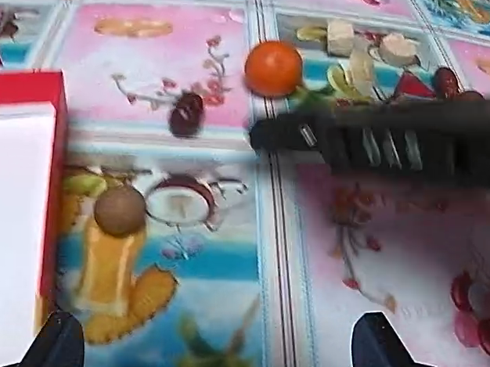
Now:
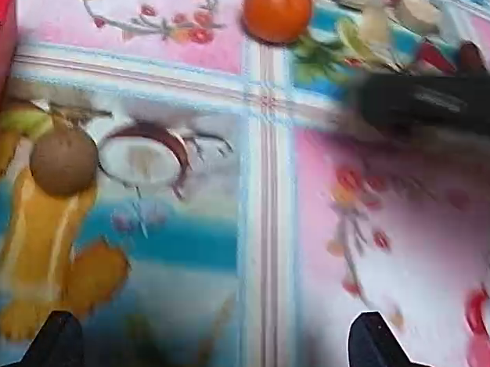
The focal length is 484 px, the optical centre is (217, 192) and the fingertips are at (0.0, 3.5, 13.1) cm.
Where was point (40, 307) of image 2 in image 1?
[113, 318]
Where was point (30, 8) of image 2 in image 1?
[73, 93]
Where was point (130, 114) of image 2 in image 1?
[165, 170]
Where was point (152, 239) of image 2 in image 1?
[192, 261]
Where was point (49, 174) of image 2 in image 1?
[110, 221]
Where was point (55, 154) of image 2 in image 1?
[113, 206]
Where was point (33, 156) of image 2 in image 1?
[96, 209]
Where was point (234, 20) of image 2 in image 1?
[240, 83]
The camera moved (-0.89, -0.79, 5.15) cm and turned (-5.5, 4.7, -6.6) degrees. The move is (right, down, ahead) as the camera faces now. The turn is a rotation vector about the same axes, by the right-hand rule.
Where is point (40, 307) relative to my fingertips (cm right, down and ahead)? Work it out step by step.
Same point in image 1: (113, 318)
Lens distortion: significant, but it mostly cancels in the depth
Corrected for the turn = (113, 318) rotated by (5.5, -4.7, 6.6) degrees = (62, 257)
Parallax in y = 257 - 307 = -50 px
Pixels from centre = 257 - 192 = 65 px
Depth = (focal length × move down - pixels from centre × move ahead) / parallax = (484 × (-0.79) - 65 × 5.15) / (-50) = (-382.36 - 334.75) / (-50) = -717.11 / (-50) = 14.3 cm
Right of the camera ≈ -5.6 cm
Down from the camera ≈ 3.7 cm
From the fingertips = (right, down, depth) - fingertips = (-5.6, 3.7, 14.3) - (0.0, 3.5, 13.1) = (-5.6, 0.2, 1.2) cm
Between the fingers? no
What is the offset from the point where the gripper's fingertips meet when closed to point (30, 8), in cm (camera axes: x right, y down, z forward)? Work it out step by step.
Same point in image 1: (73, 93)
Lens distortion: too large to triangulate
Depth ≈ 20.7 cm
Right of the camera ≈ -8.9 cm
Down from the camera ≈ -8.8 cm
From the fingertips = (right, down, depth) - fingertips = (-8.9, -8.8, 20.7) - (0.0, 3.5, 13.1) = (-8.9, -12.3, 7.6) cm
Between the fingers? no
